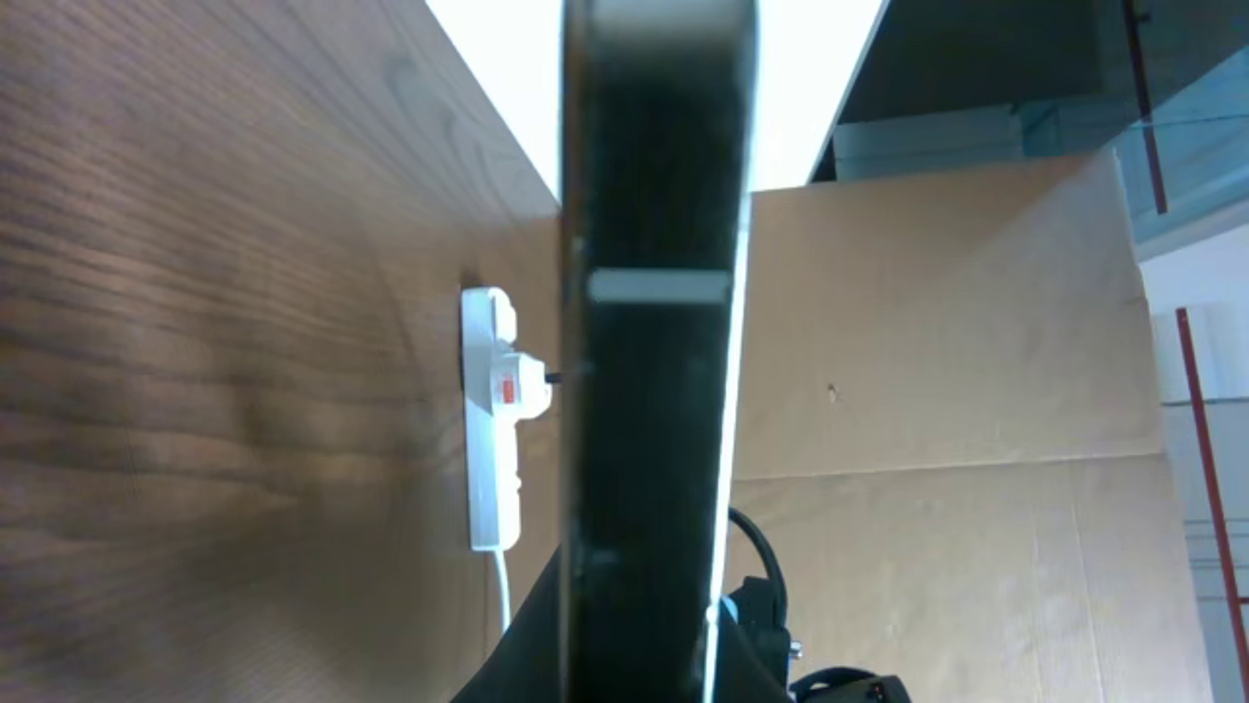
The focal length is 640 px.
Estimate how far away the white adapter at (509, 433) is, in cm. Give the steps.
Actual size ≈ 20.8 cm
Opposite edges: (503, 292), (514, 544)
Apparent size = √((514 - 503)² + (544 - 292)²) = 252 px
Depth = focal length × actual size / apparent size = 640 × 20.8 / 252 = 52.8 cm
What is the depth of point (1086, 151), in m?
0.87
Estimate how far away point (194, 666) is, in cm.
22.2
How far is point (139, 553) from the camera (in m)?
0.20
